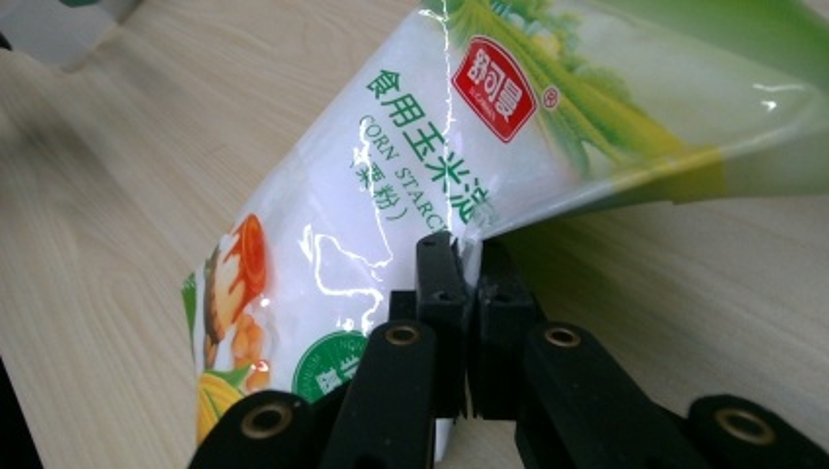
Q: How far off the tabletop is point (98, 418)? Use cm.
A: 0.0 cm
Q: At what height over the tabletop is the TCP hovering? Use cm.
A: 4.7 cm
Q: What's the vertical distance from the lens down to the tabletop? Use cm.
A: 15.1 cm
